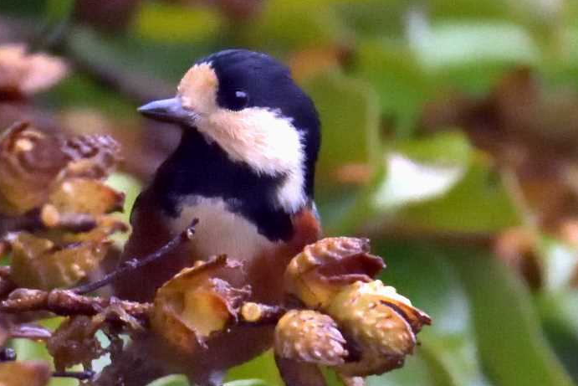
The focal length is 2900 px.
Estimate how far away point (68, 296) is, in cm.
47.0
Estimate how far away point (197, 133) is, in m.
0.68
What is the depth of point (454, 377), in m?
0.68
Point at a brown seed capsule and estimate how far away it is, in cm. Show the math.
Position in the image: (376, 326)
Opposite edges: (350, 285), (401, 364)
Apparent size = √((401 - 350)² + (364 - 285)²) = 94 px
Physical size ≈ 1.5 cm
Distance = focal length × physical size / apparent size = 2900 × 1.5 / 94 = 46.3 cm
